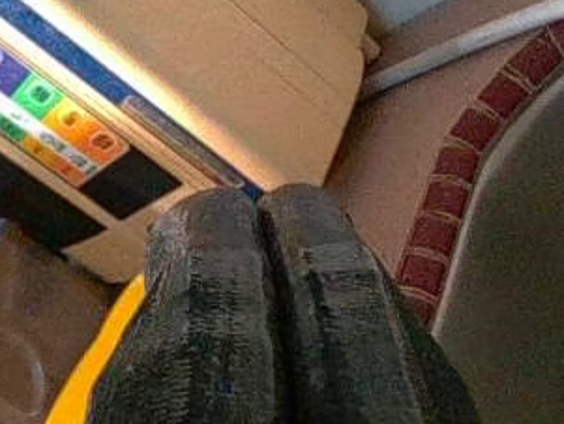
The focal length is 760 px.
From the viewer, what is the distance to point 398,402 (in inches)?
2.46

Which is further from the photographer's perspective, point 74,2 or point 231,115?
point 231,115

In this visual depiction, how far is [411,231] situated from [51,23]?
177mm

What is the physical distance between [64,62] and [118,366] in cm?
28.5

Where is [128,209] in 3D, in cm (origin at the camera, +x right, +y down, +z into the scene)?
(-8.6, -0.2, 40.9)

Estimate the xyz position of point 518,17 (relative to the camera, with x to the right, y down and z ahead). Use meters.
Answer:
(0.104, -0.087, 0.343)

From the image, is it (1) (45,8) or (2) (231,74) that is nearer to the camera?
(1) (45,8)

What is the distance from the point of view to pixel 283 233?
8.4 cm

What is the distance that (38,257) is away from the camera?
485mm

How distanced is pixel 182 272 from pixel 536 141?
293mm

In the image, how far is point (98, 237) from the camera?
0.45 meters

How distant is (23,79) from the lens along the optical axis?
13.52 inches

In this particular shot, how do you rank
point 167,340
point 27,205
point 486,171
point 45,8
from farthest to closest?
point 27,205 > point 486,171 > point 45,8 > point 167,340

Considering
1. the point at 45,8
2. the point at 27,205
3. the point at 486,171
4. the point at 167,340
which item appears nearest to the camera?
the point at 167,340

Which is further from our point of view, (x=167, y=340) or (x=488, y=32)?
(x=488, y=32)

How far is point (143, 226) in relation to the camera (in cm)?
41.9

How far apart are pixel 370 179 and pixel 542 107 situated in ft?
0.28

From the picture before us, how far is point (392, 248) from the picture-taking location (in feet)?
1.08

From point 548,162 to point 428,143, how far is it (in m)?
0.05

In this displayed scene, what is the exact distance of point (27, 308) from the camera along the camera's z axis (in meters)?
0.47

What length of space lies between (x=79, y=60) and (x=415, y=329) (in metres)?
0.28

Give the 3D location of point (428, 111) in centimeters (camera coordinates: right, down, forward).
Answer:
(7.0, -5.0, 37.4)

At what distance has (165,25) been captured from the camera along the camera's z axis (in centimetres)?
33.0
